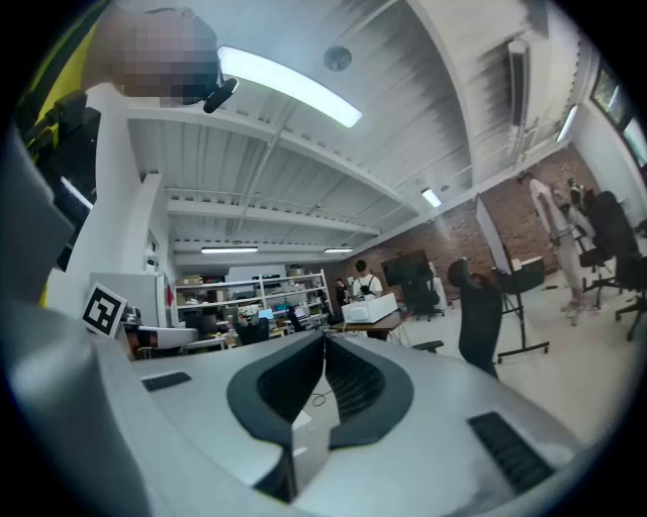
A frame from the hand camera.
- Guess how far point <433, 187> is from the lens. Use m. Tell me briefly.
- By my estimate, point <433, 187> is 3.09 metres from the camera.
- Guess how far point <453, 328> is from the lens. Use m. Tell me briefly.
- By my estimate, point <453, 328> is 2.31 metres from the camera.
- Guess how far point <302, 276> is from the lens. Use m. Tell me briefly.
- By my estimate, point <302, 276> is 4.47 metres from the camera.
